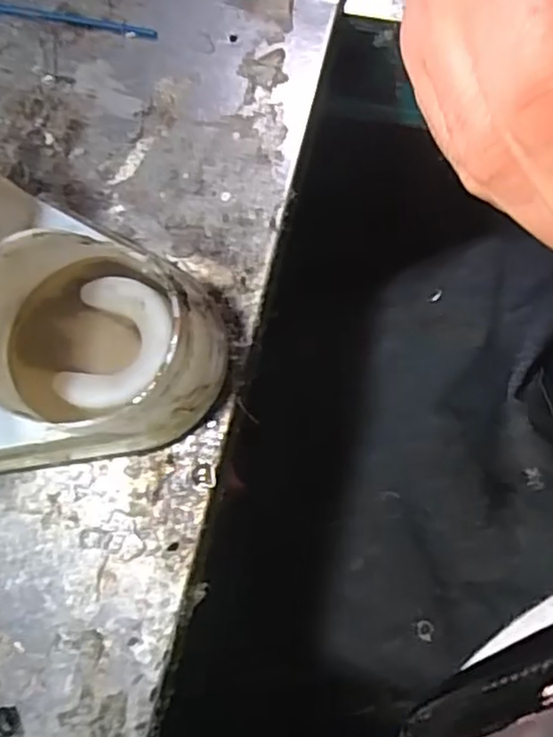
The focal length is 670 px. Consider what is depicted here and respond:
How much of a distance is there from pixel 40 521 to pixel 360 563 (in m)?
0.261

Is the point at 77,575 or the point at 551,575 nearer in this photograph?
the point at 77,575

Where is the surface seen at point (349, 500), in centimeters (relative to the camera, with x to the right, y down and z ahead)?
(6.5, 10.5, 55.5)

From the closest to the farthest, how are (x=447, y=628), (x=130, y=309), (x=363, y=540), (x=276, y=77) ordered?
(x=130, y=309) → (x=276, y=77) → (x=447, y=628) → (x=363, y=540)

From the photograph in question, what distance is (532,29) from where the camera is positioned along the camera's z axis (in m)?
0.099

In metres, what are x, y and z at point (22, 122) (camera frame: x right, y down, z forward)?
(-0.147, -0.151, 0.427)

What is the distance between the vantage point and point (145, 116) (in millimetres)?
411

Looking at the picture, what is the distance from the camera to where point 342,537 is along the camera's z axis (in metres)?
0.550

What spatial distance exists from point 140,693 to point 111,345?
16.6cm

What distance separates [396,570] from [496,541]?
11.3cm

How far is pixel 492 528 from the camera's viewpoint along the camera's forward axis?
1.460 ft

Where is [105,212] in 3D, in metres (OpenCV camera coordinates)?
(-0.094, -0.092, 0.406)

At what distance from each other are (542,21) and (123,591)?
33.0cm

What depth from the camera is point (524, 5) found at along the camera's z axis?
0.328ft

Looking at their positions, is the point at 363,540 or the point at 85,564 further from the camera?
the point at 363,540

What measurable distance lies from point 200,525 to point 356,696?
238 mm

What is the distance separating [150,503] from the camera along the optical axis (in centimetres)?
36.8

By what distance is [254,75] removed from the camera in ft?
1.332

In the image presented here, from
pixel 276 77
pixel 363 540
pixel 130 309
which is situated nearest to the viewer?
pixel 130 309

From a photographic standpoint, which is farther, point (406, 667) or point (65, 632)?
point (406, 667)

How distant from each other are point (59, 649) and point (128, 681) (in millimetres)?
37

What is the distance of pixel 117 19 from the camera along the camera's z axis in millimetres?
428

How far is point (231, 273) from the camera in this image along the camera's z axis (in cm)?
38.3
